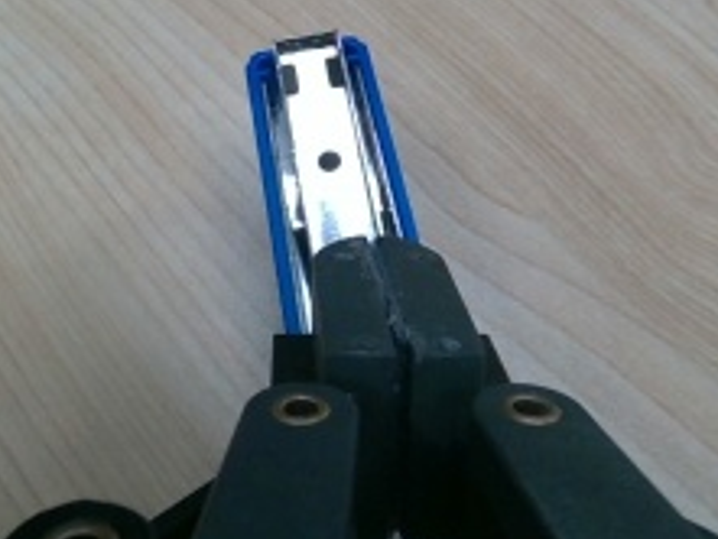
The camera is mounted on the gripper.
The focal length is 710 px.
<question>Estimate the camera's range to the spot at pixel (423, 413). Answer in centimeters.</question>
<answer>About 7.7 centimeters.</answer>
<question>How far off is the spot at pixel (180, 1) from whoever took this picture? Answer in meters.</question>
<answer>About 0.204 meters.</answer>
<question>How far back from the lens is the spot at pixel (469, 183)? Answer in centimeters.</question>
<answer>About 17.0 centimeters.</answer>
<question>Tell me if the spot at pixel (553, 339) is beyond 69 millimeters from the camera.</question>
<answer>Yes.</answer>
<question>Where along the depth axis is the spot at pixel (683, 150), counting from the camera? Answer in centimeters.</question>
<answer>About 17.4 centimeters.</answer>
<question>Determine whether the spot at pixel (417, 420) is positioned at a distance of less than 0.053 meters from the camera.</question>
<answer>No.</answer>
